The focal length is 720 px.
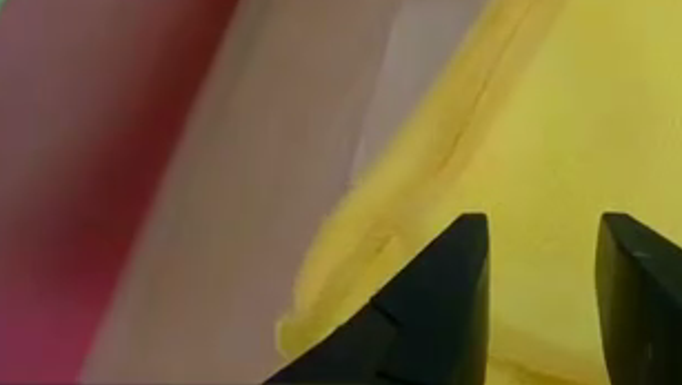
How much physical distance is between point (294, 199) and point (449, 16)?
0.068 meters

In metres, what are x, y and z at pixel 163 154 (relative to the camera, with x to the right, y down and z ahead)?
(-0.049, -0.011, 0.218)

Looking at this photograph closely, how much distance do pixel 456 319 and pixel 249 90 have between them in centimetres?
15.8

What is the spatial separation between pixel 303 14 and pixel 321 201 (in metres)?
0.068

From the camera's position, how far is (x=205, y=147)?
0.216 m

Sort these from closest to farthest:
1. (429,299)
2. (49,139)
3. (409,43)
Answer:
(429,299)
(49,139)
(409,43)

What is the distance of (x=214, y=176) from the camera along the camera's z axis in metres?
0.210

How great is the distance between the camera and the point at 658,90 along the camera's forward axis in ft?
0.515

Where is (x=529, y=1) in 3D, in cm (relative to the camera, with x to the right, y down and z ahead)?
(4.8, -4.9, 17.5)

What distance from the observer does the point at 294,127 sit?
0.207m

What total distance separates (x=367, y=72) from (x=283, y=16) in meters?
0.041

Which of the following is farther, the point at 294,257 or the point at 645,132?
the point at 294,257

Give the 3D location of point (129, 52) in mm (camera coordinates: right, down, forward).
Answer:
(-55, -38, 201)

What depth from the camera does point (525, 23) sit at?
0.569 ft

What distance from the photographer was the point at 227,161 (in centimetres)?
21.0

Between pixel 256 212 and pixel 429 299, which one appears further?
pixel 256 212

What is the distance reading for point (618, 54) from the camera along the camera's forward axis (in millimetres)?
163

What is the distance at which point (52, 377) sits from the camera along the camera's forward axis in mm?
192

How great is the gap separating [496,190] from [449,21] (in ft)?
0.214

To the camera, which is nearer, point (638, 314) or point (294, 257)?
point (638, 314)

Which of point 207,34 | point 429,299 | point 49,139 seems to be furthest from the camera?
point 207,34

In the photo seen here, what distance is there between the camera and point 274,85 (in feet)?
0.713
